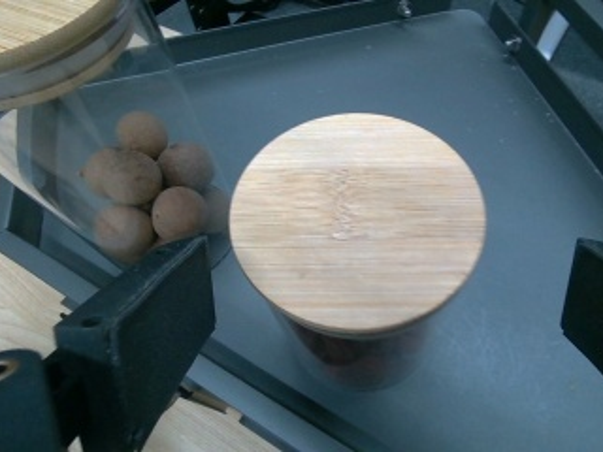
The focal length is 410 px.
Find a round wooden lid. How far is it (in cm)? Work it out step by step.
Position in the image: (358, 206)
Endpoints: (249, 276), (466, 168)
Span in the image = √((466 - 249)² + (276 - 168)²) = 242 px
Real span ≈ 6.5 cm
Distance from the camera = focal length × real span / span in the image = 410 × 6.5 / 242 = 11.0 cm
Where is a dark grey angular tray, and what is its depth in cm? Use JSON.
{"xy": [505, 390], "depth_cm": 16.5}
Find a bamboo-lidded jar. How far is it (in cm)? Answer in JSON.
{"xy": [74, 106], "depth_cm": 10.2}
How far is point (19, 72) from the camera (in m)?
0.088
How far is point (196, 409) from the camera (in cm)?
27.5
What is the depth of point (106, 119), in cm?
11.1
